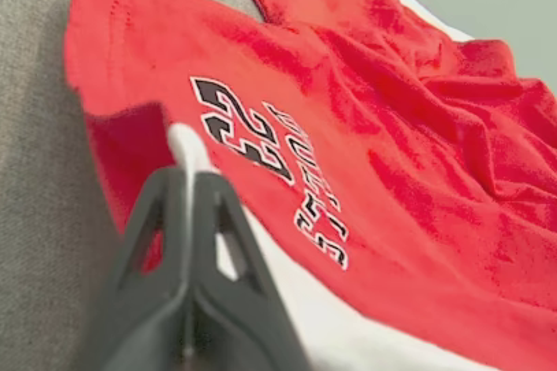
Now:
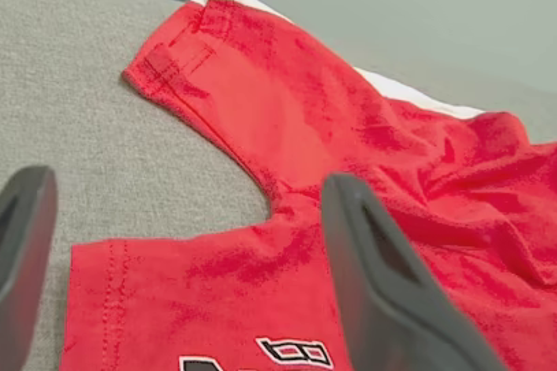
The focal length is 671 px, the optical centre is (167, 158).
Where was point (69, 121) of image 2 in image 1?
out of view
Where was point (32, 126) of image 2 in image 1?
out of view
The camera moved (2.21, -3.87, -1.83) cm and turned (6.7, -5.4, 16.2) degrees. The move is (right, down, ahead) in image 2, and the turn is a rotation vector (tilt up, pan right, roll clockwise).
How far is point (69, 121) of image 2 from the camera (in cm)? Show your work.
Same point in image 1: out of view, so can't triangulate
Estimated depth ≈ 28.2 cm
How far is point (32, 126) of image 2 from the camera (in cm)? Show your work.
Same point in image 1: out of view, so can't triangulate
Estimated depth ≈ 27.0 cm
